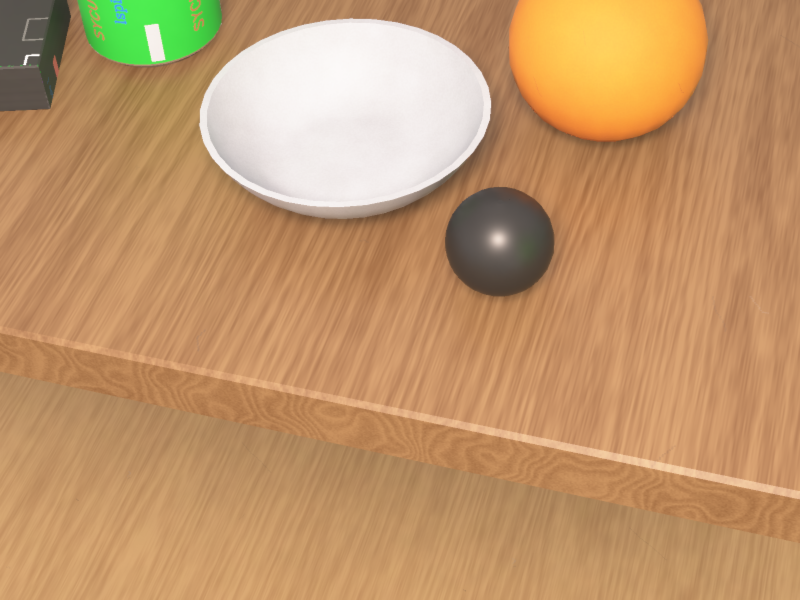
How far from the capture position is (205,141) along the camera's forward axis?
59.4cm

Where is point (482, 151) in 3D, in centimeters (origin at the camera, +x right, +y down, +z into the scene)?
(3.6, -6.5, 63.1)

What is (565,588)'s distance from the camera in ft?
4.04

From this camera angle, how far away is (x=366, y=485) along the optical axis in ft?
4.31

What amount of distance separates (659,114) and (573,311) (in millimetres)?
97

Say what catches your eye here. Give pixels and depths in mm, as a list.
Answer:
- ball (499,241): 541 mm

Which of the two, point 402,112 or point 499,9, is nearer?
point 402,112

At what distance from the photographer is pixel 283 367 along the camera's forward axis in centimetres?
55.2

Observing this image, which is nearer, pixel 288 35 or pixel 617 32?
pixel 617 32

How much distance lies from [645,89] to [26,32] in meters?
0.28

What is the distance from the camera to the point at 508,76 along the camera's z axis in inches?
26.23

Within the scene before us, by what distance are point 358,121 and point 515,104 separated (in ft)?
0.24

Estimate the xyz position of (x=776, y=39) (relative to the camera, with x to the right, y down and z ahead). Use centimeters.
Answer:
(17.7, -12.2, 67.7)

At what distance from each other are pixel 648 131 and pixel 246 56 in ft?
0.58

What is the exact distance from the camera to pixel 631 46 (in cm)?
57.6

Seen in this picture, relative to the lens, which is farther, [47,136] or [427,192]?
[47,136]

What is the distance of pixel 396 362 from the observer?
55.1 cm

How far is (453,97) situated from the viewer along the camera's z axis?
0.63 metres
